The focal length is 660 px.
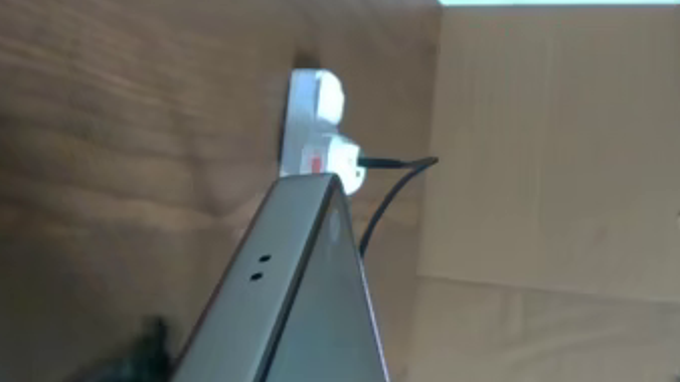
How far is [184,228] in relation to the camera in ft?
1.51

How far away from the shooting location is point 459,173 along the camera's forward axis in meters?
0.95

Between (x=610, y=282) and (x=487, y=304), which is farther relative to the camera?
(x=487, y=304)

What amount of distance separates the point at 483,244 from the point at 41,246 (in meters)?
0.67

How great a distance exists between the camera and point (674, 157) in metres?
0.81

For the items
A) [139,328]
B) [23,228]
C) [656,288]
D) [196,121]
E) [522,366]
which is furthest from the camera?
[522,366]

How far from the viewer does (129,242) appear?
0.41 metres

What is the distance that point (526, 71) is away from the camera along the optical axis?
920 mm

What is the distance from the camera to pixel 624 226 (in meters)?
0.84

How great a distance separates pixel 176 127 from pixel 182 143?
1.3 cm

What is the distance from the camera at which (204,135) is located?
0.47m

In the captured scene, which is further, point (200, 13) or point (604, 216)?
point (604, 216)

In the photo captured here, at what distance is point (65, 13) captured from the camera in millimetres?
353

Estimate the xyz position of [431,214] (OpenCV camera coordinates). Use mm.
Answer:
(137, 34, 959)

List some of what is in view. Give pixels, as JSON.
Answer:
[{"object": "phone", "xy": [306, 362]}]

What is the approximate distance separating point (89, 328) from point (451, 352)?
62.4cm

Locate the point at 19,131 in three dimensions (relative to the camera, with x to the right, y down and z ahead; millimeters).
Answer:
(-149, -29, 336)

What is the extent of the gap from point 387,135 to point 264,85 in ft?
0.99
